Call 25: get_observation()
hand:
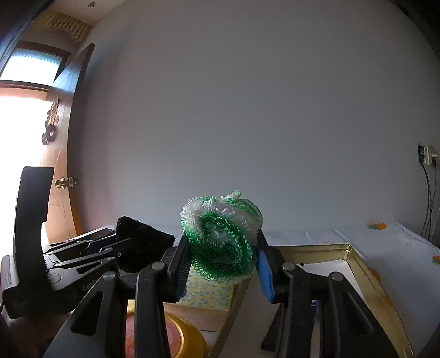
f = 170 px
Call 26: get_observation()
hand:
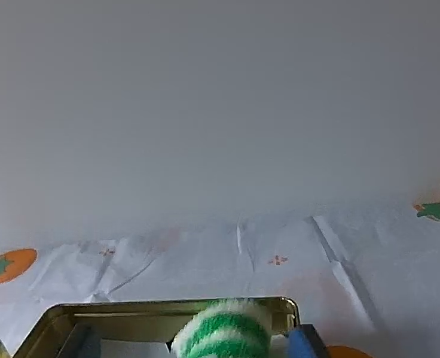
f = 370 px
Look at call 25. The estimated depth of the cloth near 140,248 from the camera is 6.9 inches.
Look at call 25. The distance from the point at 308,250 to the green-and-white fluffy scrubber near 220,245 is 10.2 inches.
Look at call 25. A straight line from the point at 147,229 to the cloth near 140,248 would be 1.2 inches long.
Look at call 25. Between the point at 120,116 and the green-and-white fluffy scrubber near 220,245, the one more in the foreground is the green-and-white fluffy scrubber near 220,245.
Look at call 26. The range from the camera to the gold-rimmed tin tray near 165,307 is 10.1 inches.
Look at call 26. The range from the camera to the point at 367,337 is 9.9 inches.
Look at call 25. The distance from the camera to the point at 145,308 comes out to 1.8 inches.
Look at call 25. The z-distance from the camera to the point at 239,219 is 4.0 inches.
